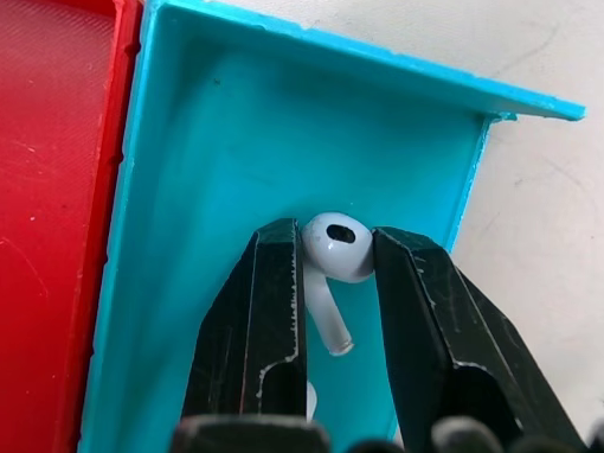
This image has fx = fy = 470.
In terms of distance to the camera, between the earbud located at (336, 244) and point (432, 214) the larger belongs to point (432, 214).
Between point (438, 20) and point (303, 46), the one more in the foreground is point (303, 46).
Measured from the camera, point (443, 317) is 68 mm away.
The distance of the earbud located at (336, 244) from point (303, 46) is about 38 mm.
Weighing point (597, 173) against point (160, 58) for camera distance, the nearer is point (160, 58).
Judging by eye, point (69, 11) is 93 mm from the camera.
The estimated distance from point (69, 11) to point (432, 214) is 94 mm.
